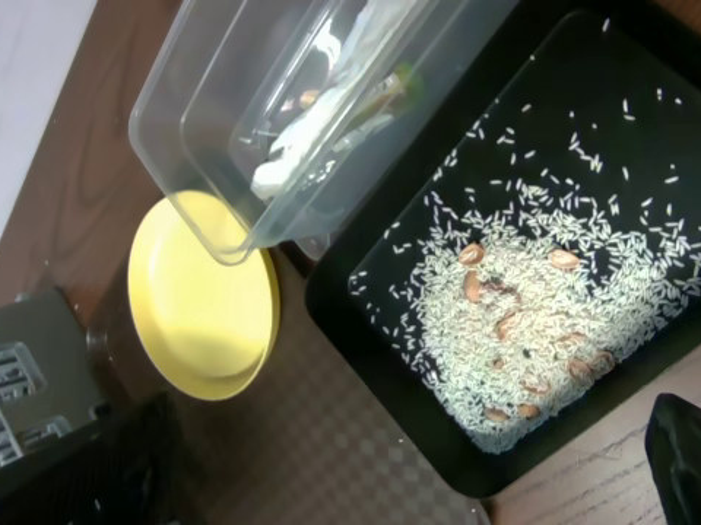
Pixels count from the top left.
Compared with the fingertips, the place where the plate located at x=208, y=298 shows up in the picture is higher.
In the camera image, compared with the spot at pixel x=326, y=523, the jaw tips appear higher.
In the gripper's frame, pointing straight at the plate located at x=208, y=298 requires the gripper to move down.
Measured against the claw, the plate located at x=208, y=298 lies left.
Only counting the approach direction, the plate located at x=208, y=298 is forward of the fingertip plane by 30.6 cm.
